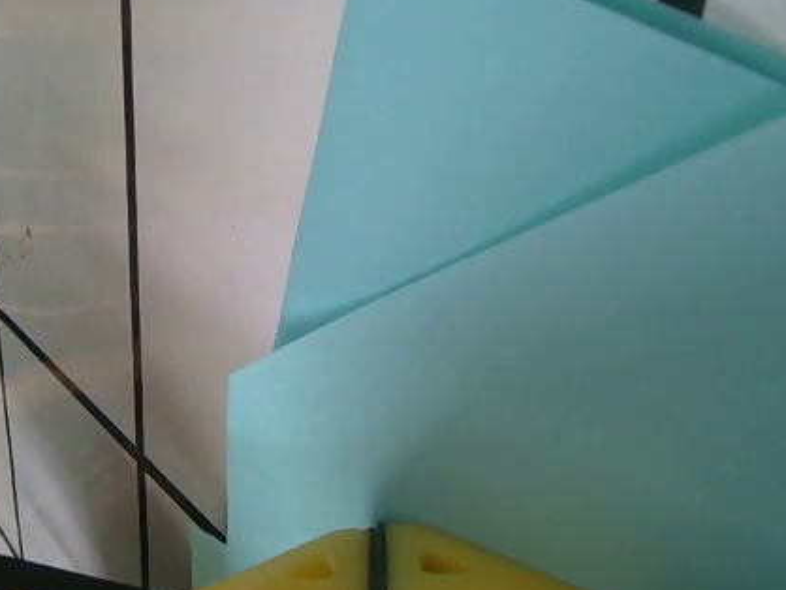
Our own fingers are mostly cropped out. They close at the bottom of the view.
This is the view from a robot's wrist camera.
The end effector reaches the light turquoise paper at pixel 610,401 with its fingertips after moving 19 mm right, 35 mm up and 14 mm back.
